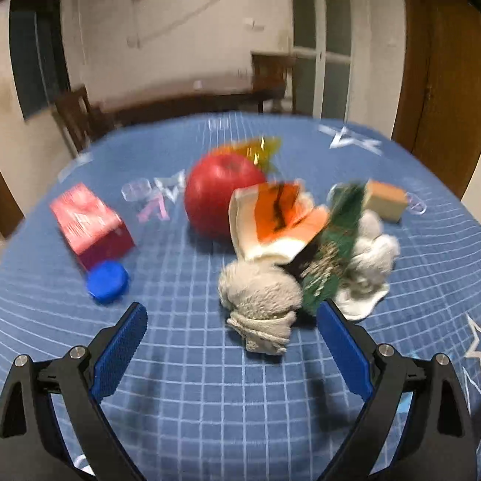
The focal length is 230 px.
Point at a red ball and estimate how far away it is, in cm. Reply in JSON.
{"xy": [215, 177], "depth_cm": 17.2}
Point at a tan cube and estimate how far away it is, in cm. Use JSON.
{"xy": [385, 199], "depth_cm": 20.1}
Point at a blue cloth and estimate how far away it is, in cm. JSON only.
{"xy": [196, 406], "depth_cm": 11.2}
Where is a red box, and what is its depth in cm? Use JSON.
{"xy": [96, 232], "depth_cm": 17.5}
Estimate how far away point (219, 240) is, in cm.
20.7
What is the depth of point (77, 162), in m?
0.401
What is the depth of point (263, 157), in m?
0.277
